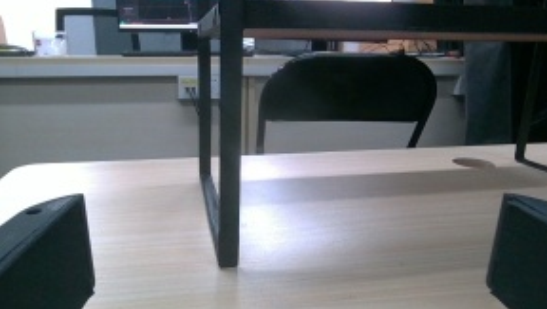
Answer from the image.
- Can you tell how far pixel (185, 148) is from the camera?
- about 5 feet
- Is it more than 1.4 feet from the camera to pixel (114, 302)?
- nope
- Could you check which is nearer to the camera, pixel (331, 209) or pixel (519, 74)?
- pixel (331, 209)
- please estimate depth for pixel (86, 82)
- about 5 feet
